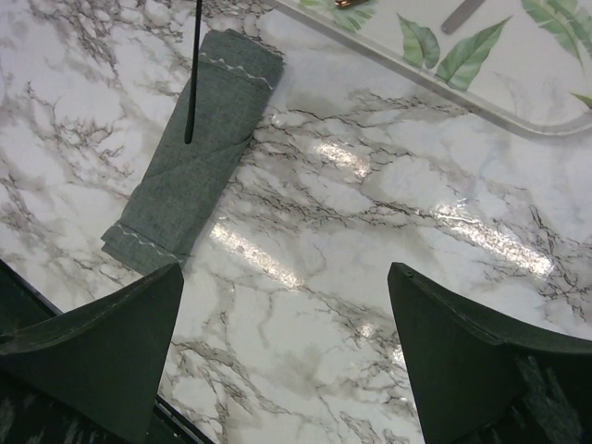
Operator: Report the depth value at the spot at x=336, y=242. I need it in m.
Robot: Roughly 0.341 m.
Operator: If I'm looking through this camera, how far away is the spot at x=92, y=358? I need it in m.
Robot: Roughly 0.085 m.
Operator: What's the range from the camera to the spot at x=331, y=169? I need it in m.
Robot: Roughly 0.342 m.
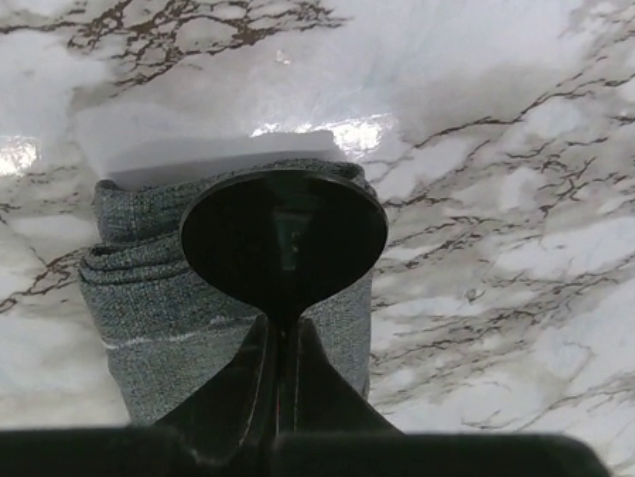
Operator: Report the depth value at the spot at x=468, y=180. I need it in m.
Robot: Roughly 0.190 m.
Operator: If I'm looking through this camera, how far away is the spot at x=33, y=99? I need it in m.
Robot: Roughly 0.141 m.
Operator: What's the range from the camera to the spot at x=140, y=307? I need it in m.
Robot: Roughly 0.156 m.
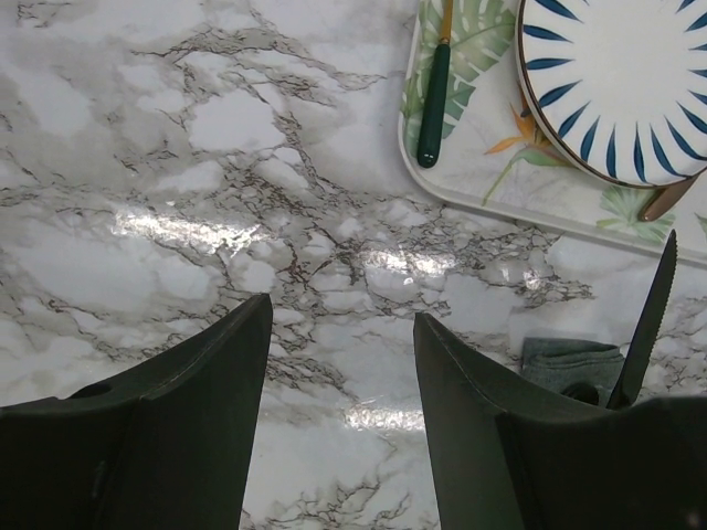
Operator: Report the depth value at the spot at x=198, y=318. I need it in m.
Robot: Roughly 0.273 m.
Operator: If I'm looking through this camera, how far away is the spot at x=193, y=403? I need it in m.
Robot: Roughly 0.088 m.
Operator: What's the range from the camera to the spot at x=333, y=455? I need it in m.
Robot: Roughly 0.295 m.
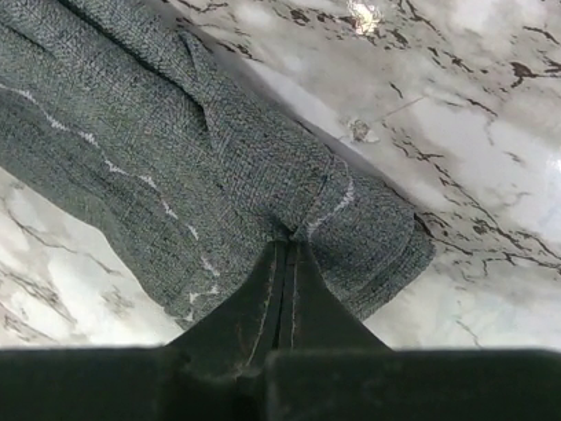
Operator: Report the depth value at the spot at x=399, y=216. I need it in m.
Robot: Roughly 0.144 m.
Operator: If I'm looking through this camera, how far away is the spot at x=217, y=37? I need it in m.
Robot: Roughly 0.145 m.
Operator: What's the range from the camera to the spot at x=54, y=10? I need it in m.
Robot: Roughly 0.145 m.
